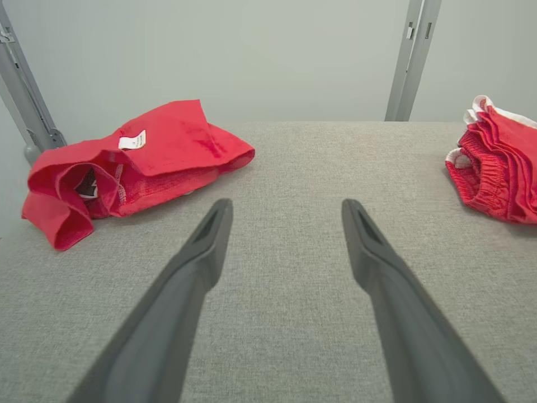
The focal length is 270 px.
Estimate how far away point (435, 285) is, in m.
0.210
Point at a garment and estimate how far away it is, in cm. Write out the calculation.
Location: (95, 179)
Edges: (22, 215), (216, 126)
Span in pixels = sqrt((216 - 22)**2 + (215 - 126)**2) = 213 px
Physical span ~ 21.5 cm
Depth = focal length * physical span / span in pixels = 270 * 21.5 / 213 = 27.3 cm
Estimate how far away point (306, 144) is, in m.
0.387
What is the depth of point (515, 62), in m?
0.694
